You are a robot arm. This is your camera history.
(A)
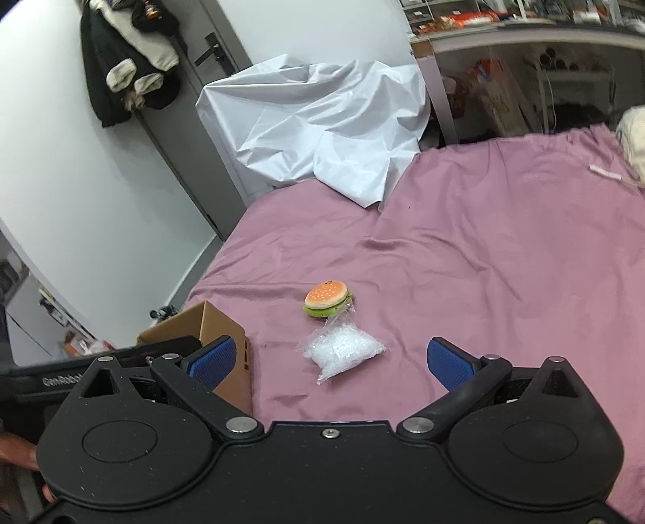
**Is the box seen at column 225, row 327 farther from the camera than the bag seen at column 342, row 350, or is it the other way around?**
The box

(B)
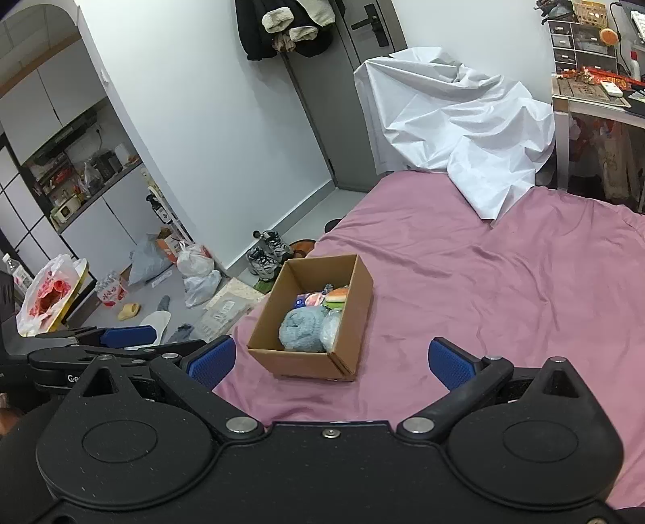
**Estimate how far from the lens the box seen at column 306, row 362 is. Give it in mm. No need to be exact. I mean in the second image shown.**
About 422 mm

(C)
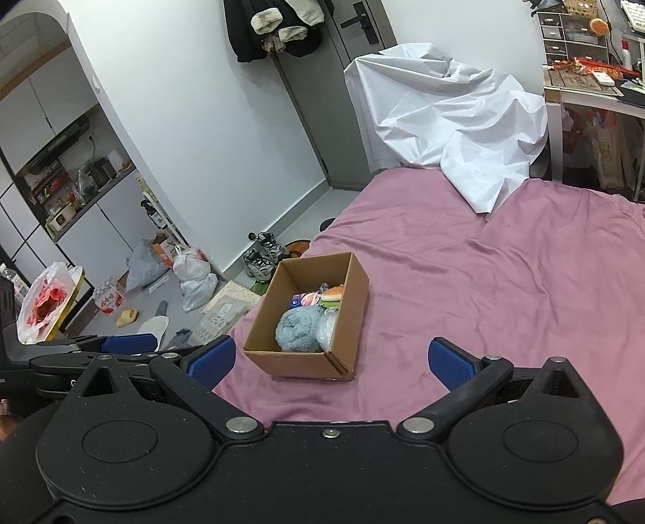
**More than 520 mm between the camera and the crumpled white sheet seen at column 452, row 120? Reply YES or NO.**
YES

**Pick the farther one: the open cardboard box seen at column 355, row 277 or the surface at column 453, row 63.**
The surface at column 453, row 63

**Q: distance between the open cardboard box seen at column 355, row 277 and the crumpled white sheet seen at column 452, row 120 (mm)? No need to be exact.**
About 649 mm

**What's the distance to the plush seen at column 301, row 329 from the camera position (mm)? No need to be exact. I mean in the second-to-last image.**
About 475 mm

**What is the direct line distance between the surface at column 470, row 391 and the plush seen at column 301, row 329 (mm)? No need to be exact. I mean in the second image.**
About 421 mm

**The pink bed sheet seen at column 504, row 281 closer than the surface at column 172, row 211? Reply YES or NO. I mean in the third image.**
YES

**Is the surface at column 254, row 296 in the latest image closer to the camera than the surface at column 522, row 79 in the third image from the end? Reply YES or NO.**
NO

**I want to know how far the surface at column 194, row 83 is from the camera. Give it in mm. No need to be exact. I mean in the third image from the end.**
About 1060 mm

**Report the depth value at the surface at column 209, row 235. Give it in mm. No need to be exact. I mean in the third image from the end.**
About 1716 mm

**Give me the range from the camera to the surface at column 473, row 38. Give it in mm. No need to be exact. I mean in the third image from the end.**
About 398 mm

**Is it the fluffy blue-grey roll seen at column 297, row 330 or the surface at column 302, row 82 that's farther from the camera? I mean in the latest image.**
The surface at column 302, row 82

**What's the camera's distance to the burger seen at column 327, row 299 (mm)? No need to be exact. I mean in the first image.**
About 357 mm

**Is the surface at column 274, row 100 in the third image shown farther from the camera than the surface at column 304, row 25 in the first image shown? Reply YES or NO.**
YES

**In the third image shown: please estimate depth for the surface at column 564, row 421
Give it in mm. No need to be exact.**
About 46 mm

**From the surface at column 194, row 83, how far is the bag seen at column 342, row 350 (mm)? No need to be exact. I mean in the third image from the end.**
About 1331 mm

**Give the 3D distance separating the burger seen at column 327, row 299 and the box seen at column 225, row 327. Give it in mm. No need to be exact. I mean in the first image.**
About 133 mm

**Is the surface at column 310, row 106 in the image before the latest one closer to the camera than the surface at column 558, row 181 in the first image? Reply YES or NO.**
NO

